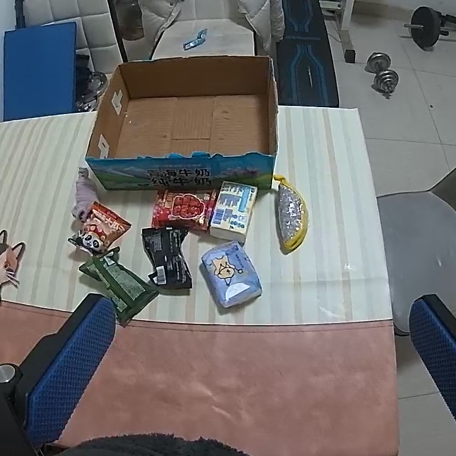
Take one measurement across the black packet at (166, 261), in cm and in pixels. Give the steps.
True size: about 11.8 cm
Edge pixels: (164, 226), (169, 289)
Size in the image = sqrt((169 - 164)^2 + (289 - 226)^2) = 63 px
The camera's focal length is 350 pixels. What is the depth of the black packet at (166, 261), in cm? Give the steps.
Distance = focal length * true size / size in the image = 350 * 11.8 / 63 = 65.6 cm
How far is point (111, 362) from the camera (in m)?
0.555
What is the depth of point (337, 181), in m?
0.749
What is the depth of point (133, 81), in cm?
76.0
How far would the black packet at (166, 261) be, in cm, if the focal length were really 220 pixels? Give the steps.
Distance = focal length * true size / size in the image = 220 * 11.8 / 63 = 41.2 cm
